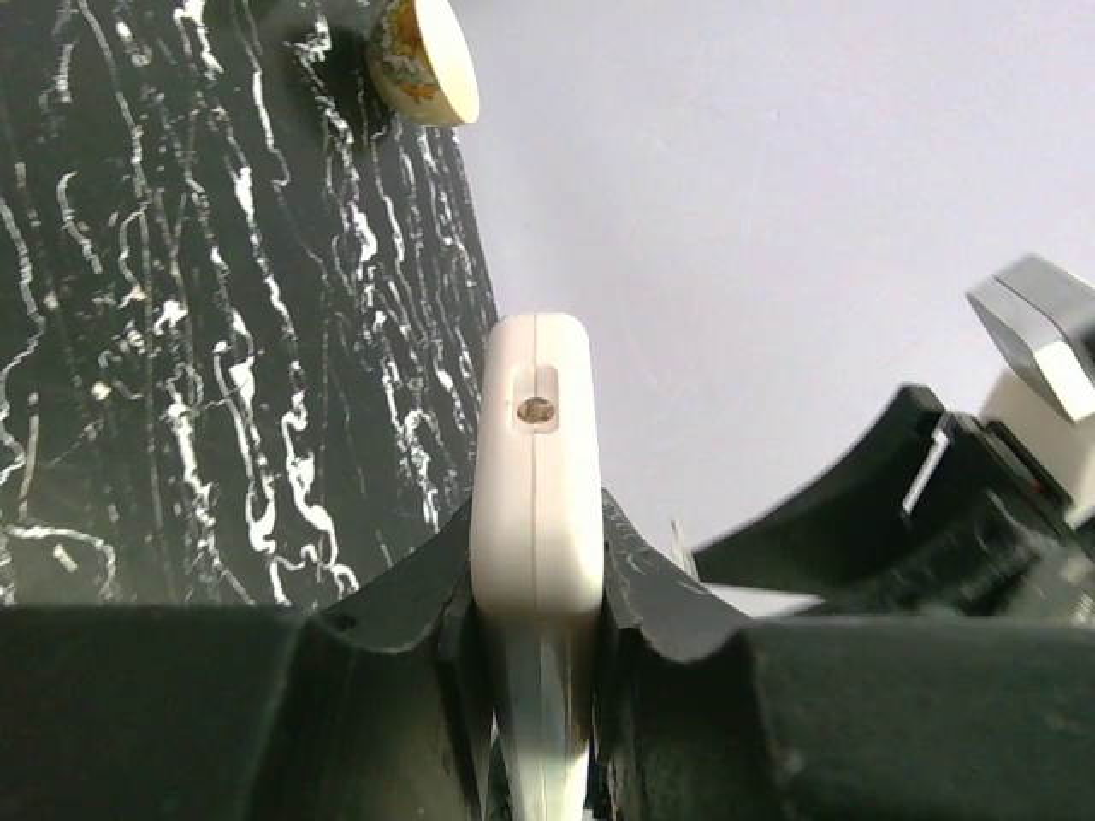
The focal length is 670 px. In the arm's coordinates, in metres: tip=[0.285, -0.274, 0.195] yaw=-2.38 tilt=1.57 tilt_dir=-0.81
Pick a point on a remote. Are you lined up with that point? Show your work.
Remote: pixel (534, 464)
Where the gripper would land, going straight down: left of the image
Error right in the image ≈ -0.053 m, after correcting for the viewing angle (in raw pixels, the point is right of the landing spot)
Error up in the image ≈ -0.030 m
Image right, in the arm's axes = (cos(yaw), sin(yaw)) = (cos(-2.38), sin(-2.38)) = (-0.724, -0.690)
Image up, in the arm's axes = (-sin(yaw), cos(yaw)) = (0.690, -0.724)
Move = error right × image right + error up × image up = -0.053 × (-0.724, -0.690) + (-0.030) × (0.690, -0.724) = (0.018, 0.058) m
Target = tip + move = (0.285, -0.274) + (0.018, 0.058) = (0.303, -0.216) m
Length of the move = √(0.018² + 0.058²) = 0.061 m
Lined up (within 0.02 m)? 0.061 ≥ 0.02, so no
